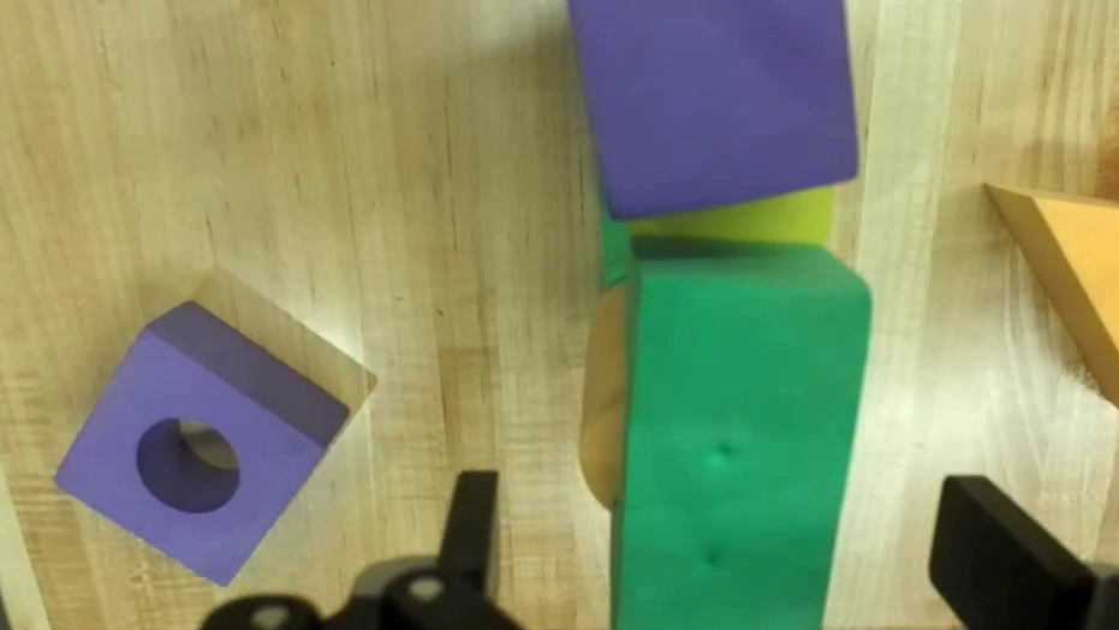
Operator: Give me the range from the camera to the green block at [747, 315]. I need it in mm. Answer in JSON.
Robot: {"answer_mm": 137}
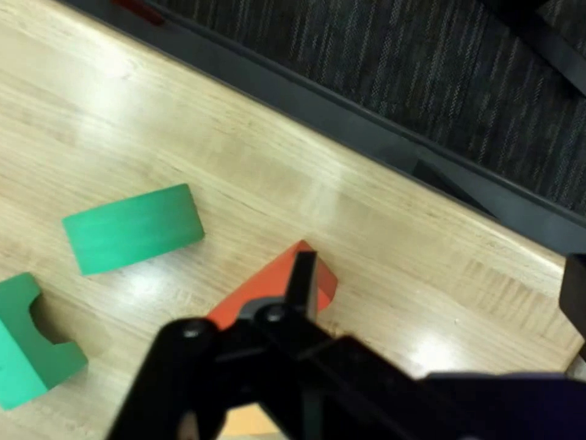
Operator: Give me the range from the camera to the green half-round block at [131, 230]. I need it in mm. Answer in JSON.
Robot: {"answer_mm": 255}
